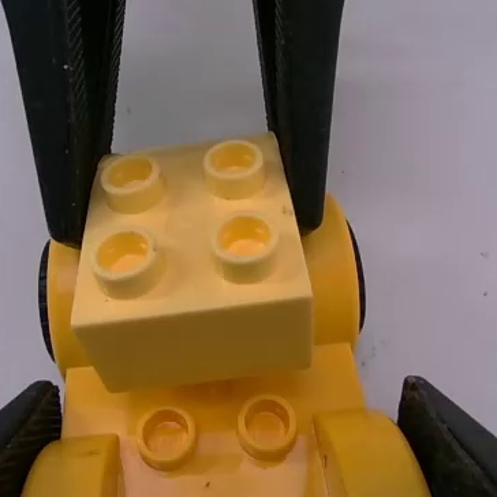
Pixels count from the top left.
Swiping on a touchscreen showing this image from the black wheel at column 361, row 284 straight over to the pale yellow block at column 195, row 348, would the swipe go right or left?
left

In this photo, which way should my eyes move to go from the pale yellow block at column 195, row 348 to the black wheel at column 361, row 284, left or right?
right

